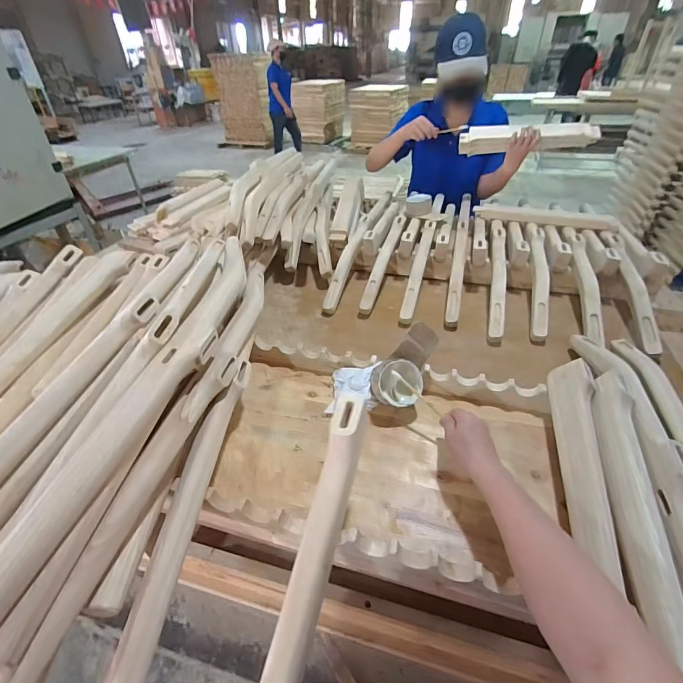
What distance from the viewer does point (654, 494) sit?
465 millimetres

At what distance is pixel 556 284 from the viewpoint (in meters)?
0.991

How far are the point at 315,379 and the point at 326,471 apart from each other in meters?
0.331

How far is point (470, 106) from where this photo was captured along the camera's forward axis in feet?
4.256

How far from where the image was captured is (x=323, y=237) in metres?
1.105

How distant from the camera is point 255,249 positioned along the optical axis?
3.556 feet

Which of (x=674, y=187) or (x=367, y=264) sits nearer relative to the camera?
(x=367, y=264)

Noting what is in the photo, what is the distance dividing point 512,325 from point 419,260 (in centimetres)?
27.6

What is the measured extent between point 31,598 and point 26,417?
204 mm

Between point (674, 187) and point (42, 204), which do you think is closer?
point (42, 204)

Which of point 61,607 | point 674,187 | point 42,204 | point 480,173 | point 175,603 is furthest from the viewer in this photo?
point 674,187

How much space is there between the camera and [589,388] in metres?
0.603

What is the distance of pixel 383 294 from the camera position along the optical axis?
1.026 meters

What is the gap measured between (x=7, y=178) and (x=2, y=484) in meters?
1.643

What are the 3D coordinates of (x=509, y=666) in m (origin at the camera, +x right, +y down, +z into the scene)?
(0.216, 0.418, 0.488)

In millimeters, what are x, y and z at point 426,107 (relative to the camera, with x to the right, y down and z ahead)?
(305, -840, 1365)

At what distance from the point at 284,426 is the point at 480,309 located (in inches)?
23.61

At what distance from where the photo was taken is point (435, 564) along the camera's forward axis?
0.432 metres

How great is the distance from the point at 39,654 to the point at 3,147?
72.47 inches

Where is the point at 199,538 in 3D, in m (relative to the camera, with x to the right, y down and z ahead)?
(-0.249, 0.346, 0.668)

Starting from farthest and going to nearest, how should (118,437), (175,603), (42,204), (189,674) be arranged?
(42,204), (189,674), (175,603), (118,437)

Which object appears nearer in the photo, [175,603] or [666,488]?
[666,488]

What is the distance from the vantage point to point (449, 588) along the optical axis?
0.442 metres
